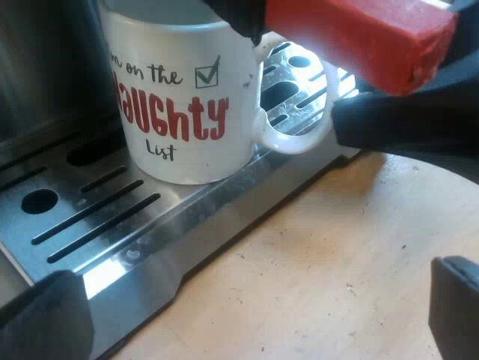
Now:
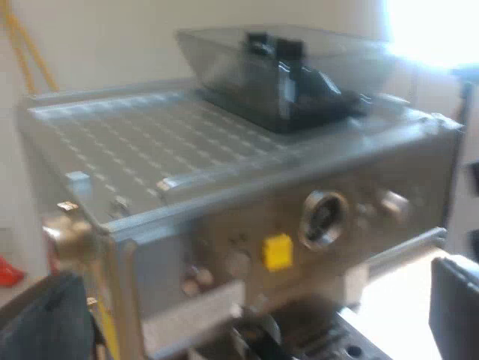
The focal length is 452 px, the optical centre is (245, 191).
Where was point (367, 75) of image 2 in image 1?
out of view
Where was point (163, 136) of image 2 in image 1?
out of view
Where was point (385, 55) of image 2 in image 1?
out of view
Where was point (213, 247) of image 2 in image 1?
out of view
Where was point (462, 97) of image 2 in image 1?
out of view
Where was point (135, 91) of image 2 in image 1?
out of view
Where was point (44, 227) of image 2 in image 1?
out of view
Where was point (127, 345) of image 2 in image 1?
out of view
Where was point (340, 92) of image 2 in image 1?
out of view
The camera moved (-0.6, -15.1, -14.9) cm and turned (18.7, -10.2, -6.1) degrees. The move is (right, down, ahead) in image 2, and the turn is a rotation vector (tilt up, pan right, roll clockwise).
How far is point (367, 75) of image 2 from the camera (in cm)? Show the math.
Same point in image 1: out of view, so can't triangulate
Depth ≈ 38.0 cm
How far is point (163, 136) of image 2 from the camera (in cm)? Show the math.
Same point in image 1: out of view, so can't triangulate
Depth ≈ 34.2 cm
